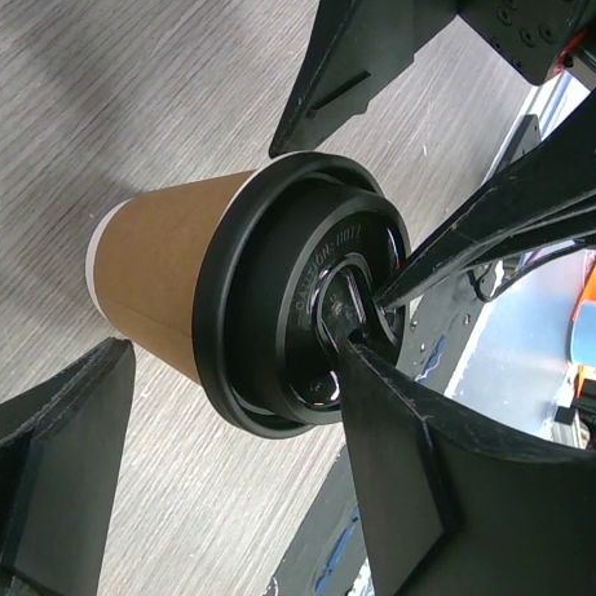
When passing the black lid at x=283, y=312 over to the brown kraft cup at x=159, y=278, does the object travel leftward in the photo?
yes
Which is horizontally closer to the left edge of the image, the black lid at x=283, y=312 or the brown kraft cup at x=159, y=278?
the brown kraft cup
